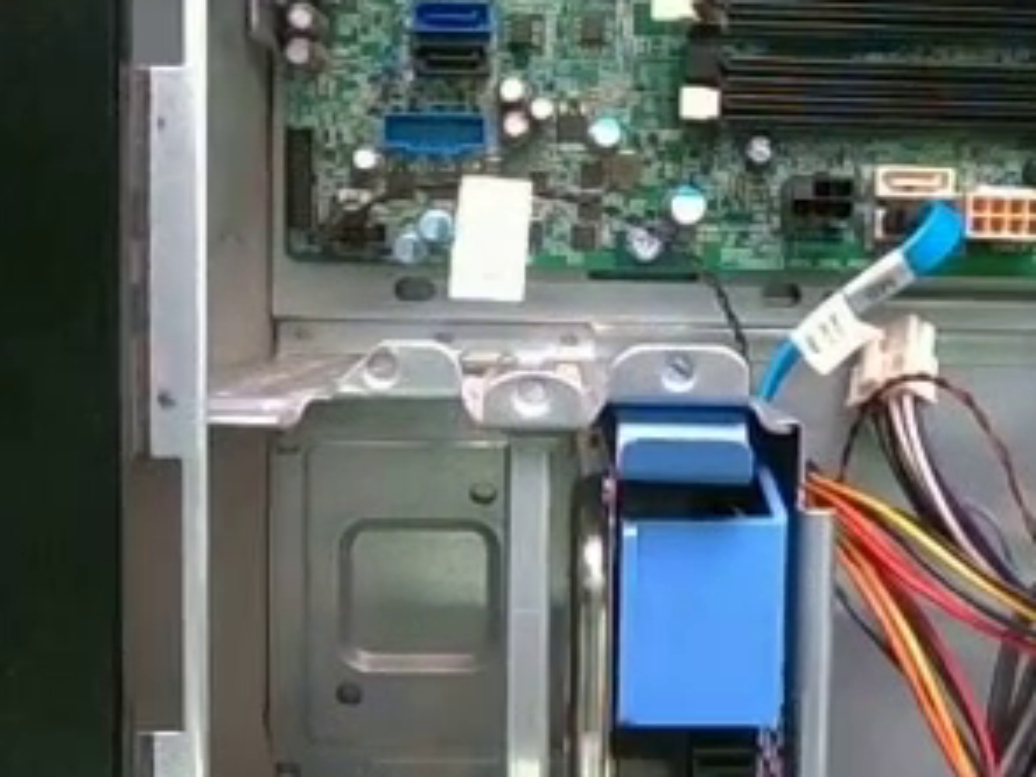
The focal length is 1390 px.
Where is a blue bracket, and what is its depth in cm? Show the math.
Position in the image: (701, 568)
Edges: (700, 411), (704, 726)
Span in pixels = sqrt((704 - 700)^2 + (726 - 411)^2) = 315 px
Actual span ≈ 4.0 cm
Distance from the camera = focal length * actual span / span in pixels = 1390 * 4.0 / 315 = 17.7 cm
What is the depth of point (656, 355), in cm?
17.2
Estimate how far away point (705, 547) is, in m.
0.17
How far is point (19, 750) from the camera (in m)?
0.15
